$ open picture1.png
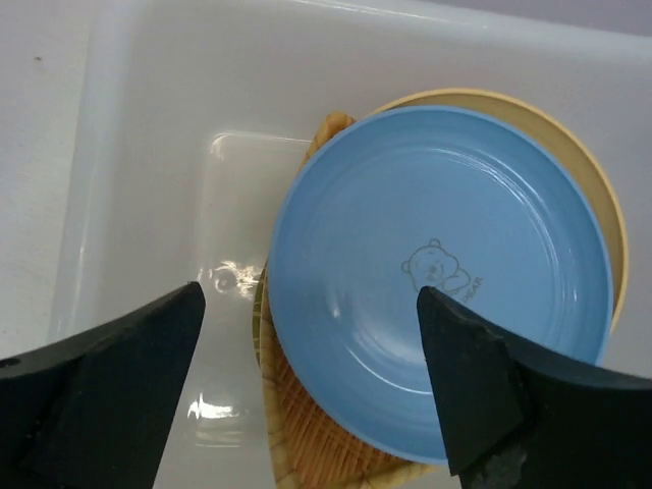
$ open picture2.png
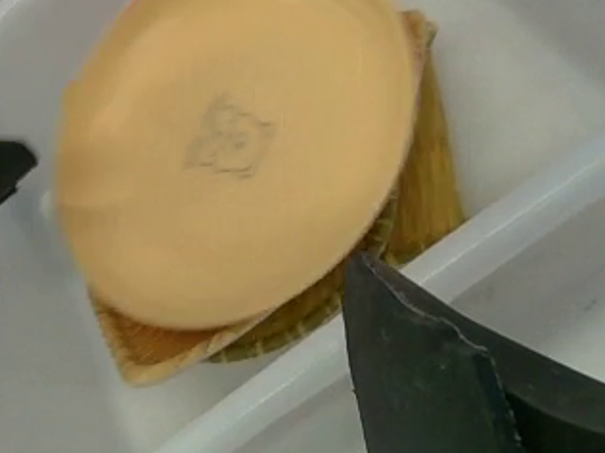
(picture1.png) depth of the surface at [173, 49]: 8.2 inches.
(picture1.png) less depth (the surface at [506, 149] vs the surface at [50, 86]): The surface at [506, 149].
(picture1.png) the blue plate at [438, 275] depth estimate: 9.1 inches.
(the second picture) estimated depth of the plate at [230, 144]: 14.6 inches.
